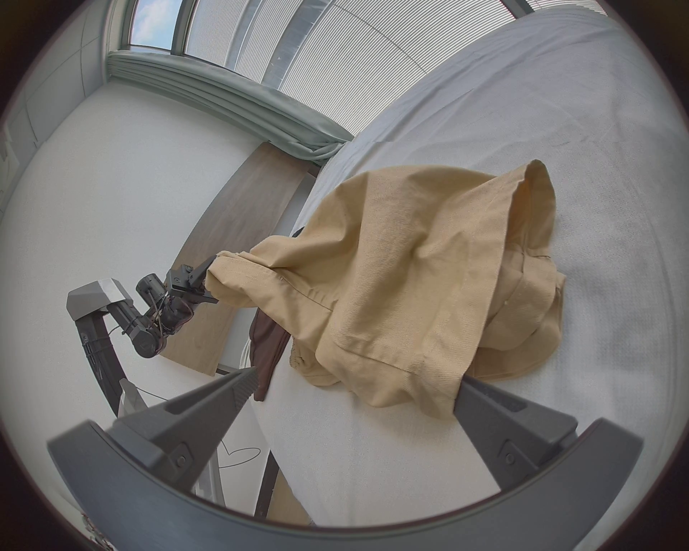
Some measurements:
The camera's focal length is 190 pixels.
The camera depth at the point at x=323, y=253 is 21.2 centimeters.
The camera sees the point at x=500, y=373 at a depth of 9.2 centimeters.
Looking through the camera, the point at x=315, y=429 is about 20.7 centimeters away.
